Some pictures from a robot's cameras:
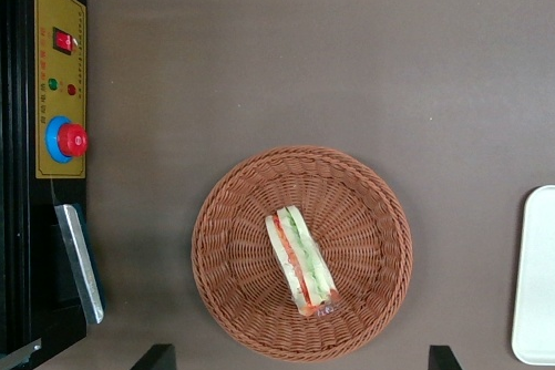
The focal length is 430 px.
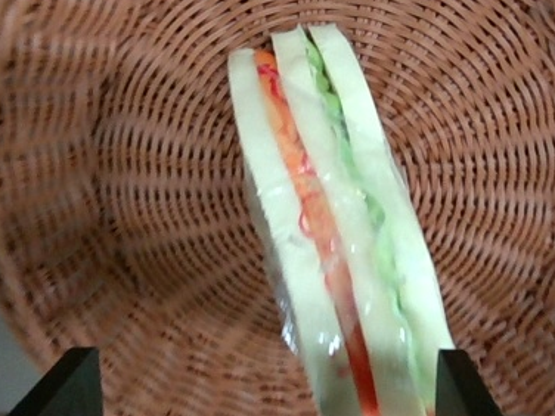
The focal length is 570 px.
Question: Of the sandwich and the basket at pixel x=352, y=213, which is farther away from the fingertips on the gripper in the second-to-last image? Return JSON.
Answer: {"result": "basket"}

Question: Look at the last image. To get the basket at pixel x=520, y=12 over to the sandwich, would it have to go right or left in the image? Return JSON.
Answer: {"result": "left"}

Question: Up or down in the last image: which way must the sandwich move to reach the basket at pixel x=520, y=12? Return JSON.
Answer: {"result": "up"}

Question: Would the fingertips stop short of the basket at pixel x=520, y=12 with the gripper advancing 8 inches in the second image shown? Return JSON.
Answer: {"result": false}

